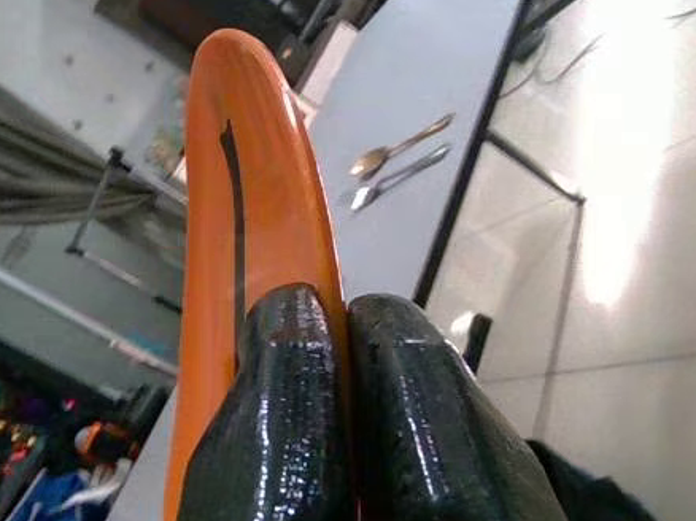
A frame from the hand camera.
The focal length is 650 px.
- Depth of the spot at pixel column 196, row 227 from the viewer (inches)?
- The camera sees the spot at pixel column 196, row 227 at a depth of 7.7 inches.
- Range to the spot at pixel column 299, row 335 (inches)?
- The spot at pixel column 299, row 335 sits 3.1 inches from the camera.
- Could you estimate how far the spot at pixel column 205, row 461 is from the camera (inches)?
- The spot at pixel column 205, row 461 is at a depth of 2.4 inches.
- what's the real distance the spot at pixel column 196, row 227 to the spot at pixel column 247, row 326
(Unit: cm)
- The distance from the spot at pixel column 196, row 227 to the spot at pixel column 247, row 326 is 11.3 centimetres.
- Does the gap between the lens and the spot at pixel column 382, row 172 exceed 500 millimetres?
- yes
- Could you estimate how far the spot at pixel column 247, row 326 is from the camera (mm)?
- From the lens, the spot at pixel column 247, row 326 is about 88 millimetres away.
